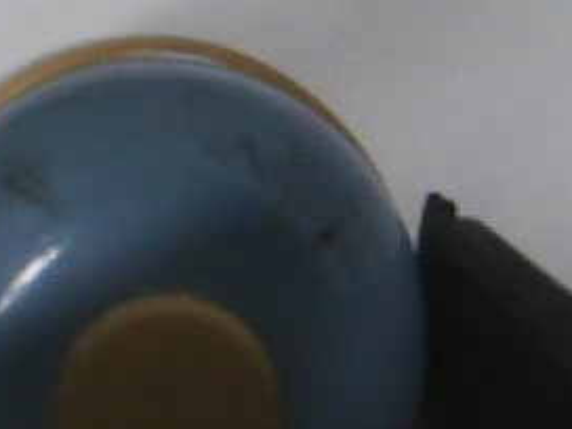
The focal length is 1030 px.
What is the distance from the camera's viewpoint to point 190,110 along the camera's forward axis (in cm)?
9.5

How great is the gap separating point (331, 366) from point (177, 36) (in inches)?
5.12

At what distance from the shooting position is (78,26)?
21.0cm

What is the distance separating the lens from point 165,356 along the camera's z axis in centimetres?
8.8

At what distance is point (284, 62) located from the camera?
8.57 inches

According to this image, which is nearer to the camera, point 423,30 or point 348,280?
point 348,280

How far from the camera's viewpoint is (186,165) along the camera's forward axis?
0.091 m

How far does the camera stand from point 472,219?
0.384 feet

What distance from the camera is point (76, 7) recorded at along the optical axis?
0.210 meters

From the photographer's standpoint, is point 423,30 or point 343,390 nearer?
point 343,390

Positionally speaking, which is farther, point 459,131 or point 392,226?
point 459,131

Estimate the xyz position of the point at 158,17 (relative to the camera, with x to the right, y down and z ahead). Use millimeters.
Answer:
(-26, -41, 213)

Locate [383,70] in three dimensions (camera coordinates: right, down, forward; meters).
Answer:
(0.021, -0.030, 0.222)

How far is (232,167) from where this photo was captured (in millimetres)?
93

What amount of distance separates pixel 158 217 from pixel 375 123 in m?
0.136

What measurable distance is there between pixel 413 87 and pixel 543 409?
137 millimetres

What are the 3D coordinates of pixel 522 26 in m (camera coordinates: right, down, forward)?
(0.050, -0.041, 0.227)

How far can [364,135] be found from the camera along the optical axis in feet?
0.725

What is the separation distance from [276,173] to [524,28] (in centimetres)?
14.7
